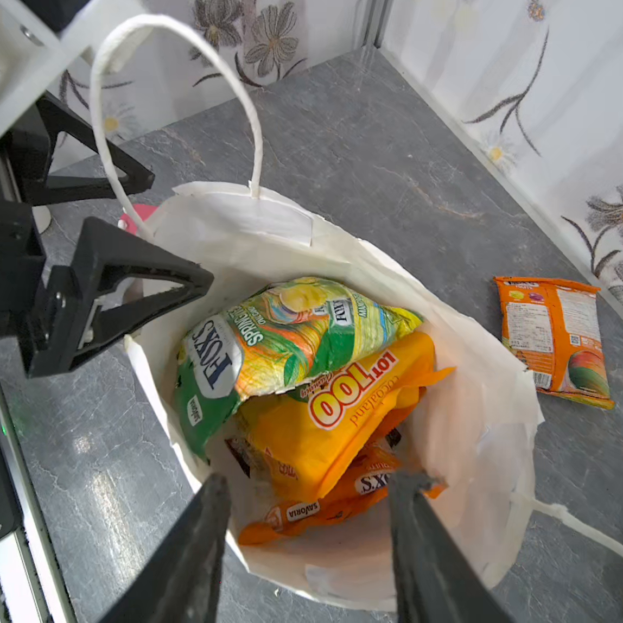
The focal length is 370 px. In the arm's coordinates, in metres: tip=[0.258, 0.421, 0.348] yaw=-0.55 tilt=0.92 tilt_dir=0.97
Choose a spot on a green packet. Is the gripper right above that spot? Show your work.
Green packet: at (308, 325)
Spot straight below the gripper: (285, 483)
Offset right in the image ≈ 0.012 m
Offset up in the image ≈ 0.084 m
Image right, in the arm's axes = (cos(yaw), sin(yaw)) = (cos(-0.55), sin(-0.55)) = (0.853, -0.523)
Image up, in the arm's axes = (-sin(yaw), cos(yaw)) = (0.523, 0.853)
Move = offset right · image right + offset up · image up = 0.012 · (0.853, -0.523) + 0.084 · (0.523, 0.853) = (0.054, 0.065) m
Goal = tip + move = (0.258, 0.421) + (0.054, 0.065) = (0.312, 0.486) m
Distance to move = √(0.054² + 0.065²) = 0.085 m
Lined up (within 0.02 m)? 0.085 ≥ 0.02, so no
